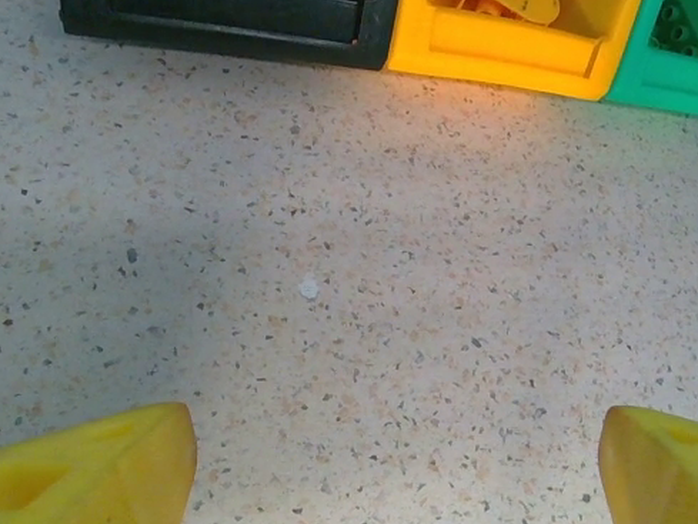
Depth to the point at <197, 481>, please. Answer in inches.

The distance between the lens and the point at <197, 481> is 7.1 inches.

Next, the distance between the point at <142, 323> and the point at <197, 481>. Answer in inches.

The direct distance between the point at <142, 323> and the point at <197, 481> works out to 2.1 inches.

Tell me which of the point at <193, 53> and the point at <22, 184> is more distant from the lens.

Between the point at <193, 53> and the point at <22, 184>, the greater distance from the camera belongs to the point at <193, 53>.

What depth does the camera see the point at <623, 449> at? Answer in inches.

The depth of the point at <623, 449> is 3.3 inches.

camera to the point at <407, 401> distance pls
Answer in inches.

The point at <407, 401> appears at a camera distance of 8.3 inches.

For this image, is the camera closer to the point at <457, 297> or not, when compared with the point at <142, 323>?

No.

